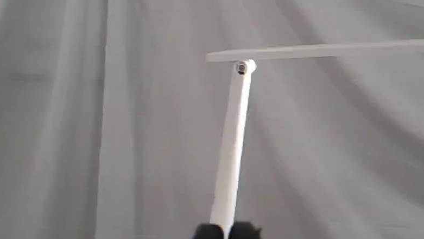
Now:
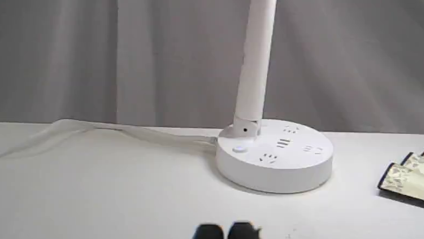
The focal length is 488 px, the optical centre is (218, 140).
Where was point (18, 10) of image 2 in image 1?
[9, 113]
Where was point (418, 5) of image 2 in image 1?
[378, 113]
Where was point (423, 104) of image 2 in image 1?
[387, 201]
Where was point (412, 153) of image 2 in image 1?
out of view
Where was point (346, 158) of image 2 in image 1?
out of view
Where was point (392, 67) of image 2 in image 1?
[357, 166]
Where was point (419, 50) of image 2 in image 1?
[381, 153]
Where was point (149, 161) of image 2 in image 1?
out of view
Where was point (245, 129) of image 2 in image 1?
out of view
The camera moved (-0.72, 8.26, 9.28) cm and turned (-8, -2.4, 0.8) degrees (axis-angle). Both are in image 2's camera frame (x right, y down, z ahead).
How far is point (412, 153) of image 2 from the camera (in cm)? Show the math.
Same point in image 1: out of view, so can't triangulate
Depth by eye ≈ 64.7 cm
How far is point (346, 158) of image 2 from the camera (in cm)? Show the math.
Same point in image 1: out of view, so can't triangulate
Depth by eye ≈ 64.5 cm
